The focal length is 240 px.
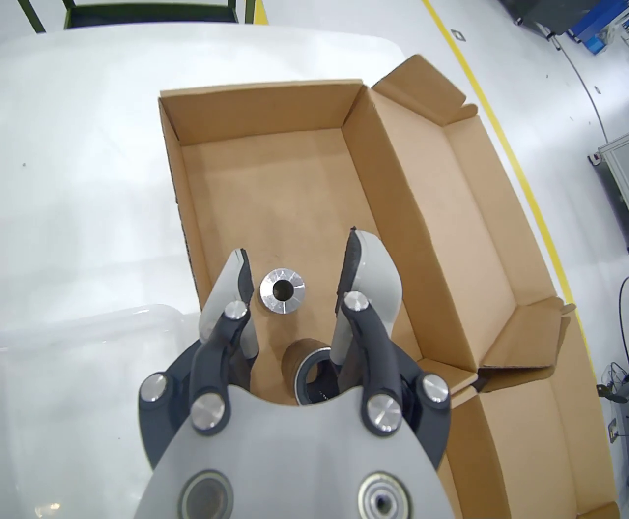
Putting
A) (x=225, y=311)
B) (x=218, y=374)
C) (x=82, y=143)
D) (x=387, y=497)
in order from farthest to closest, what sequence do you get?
(x=82, y=143) > (x=225, y=311) > (x=218, y=374) > (x=387, y=497)

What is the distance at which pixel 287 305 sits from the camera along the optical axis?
22.0 centimetres

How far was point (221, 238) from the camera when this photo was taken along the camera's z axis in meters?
0.243

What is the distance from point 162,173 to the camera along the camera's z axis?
0.251 m

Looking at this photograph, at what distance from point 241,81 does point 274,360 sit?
0.340 meters

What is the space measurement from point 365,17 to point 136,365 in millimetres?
1998

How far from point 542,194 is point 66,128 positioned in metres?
2.077

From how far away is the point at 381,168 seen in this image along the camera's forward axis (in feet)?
0.849

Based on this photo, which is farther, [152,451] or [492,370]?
[492,370]

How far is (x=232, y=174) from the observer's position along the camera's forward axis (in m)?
0.262

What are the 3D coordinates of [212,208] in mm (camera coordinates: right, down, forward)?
(-98, -44, 248)

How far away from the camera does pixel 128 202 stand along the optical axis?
237mm

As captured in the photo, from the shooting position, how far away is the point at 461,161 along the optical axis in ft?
1.170

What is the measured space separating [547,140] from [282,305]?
7.721ft

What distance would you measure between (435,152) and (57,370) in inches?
18.55

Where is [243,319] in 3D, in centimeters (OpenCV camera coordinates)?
(-2.2, 2.5, 8.5)

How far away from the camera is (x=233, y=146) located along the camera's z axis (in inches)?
10.62

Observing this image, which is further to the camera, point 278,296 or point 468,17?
point 468,17

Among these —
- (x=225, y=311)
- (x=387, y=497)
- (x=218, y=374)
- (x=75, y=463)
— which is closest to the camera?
(x=387, y=497)

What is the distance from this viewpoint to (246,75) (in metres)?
0.304

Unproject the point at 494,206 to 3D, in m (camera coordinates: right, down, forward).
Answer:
(0.287, -0.067, 0.339)

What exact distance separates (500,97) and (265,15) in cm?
160.4

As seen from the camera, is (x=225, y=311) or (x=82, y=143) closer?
(x=225, y=311)
